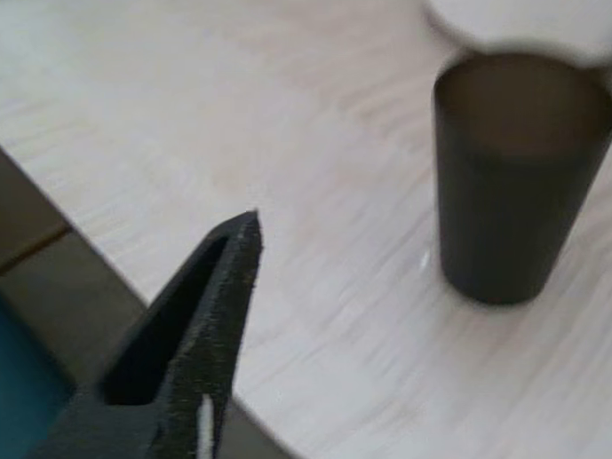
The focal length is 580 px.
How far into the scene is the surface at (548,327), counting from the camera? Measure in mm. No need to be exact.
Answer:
281mm
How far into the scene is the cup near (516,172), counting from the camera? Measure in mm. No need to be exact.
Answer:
213mm
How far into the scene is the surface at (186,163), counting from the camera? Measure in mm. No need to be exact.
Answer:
404mm
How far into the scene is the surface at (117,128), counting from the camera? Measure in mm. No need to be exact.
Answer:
442mm
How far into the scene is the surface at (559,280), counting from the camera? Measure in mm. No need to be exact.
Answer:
300mm
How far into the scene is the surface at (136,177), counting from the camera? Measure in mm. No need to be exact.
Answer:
402mm
